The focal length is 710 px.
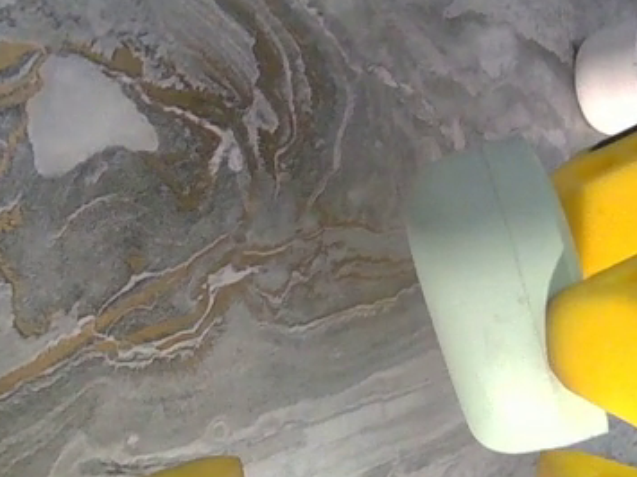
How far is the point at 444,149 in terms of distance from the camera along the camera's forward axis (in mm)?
182

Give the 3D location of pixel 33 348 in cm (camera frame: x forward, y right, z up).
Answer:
(10.5, -4.1, -1.6)

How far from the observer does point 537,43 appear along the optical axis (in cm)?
22.3

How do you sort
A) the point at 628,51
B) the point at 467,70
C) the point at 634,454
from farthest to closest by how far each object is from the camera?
the point at 634,454 → the point at 628,51 → the point at 467,70

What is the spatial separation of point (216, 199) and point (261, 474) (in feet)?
0.171

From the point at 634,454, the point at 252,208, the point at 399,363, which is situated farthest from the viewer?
the point at 634,454

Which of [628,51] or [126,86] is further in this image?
[628,51]

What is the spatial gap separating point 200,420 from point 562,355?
0.062 m

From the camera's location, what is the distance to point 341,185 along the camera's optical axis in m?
0.154

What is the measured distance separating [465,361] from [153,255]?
2.16 inches

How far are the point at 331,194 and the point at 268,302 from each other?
2.9 centimetres

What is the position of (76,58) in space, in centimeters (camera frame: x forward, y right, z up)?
(11.2, -3.8, 2.8)

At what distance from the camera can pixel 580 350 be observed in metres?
0.106

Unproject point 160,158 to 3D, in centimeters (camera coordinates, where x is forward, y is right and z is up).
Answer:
(12.2, -2.7, 1.4)

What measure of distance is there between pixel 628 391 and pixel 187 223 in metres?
0.077

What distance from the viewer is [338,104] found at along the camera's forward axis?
0.506ft

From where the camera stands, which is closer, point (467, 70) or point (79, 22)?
point (79, 22)

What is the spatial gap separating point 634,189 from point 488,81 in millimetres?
72

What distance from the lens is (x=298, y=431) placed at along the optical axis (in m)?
0.141

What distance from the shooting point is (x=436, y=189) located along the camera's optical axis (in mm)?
119

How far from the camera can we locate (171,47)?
0.125 metres

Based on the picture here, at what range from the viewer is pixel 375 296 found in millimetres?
160

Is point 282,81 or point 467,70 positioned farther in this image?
point 467,70
